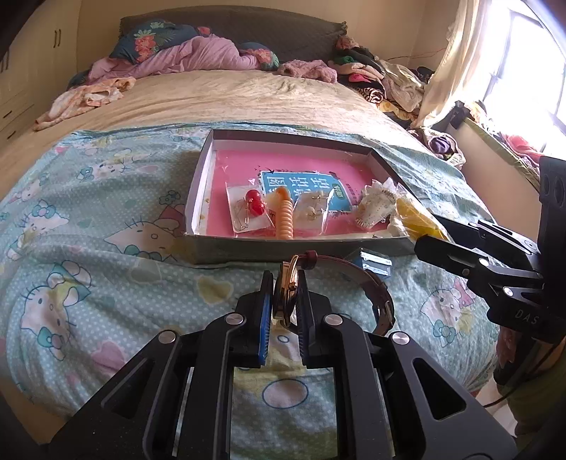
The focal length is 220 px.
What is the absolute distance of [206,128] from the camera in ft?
1.292

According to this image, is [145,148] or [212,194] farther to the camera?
[145,148]

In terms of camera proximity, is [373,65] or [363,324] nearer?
[363,324]

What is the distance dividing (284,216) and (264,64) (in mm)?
1464

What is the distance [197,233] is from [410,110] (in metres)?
1.888

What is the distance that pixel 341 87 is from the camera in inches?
45.52

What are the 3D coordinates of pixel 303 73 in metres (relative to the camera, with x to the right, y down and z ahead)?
(0.137, -1.016, 1.198)

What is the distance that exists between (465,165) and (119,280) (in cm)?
195.1

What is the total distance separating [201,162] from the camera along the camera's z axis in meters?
0.254

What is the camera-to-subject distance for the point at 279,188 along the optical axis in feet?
0.821

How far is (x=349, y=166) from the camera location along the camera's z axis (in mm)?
378

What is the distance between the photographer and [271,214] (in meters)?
0.234

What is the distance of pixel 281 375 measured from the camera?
14.1 cm

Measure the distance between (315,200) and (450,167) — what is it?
1.900ft

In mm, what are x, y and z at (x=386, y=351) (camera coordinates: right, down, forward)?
(37, 44, 62)

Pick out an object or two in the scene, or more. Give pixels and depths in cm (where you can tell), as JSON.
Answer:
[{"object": "box", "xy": [198, 197], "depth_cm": 22.6}, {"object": "bed", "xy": [88, 276]}, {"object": "small case", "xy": [374, 264], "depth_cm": 19.7}]

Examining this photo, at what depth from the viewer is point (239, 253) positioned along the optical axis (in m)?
0.184
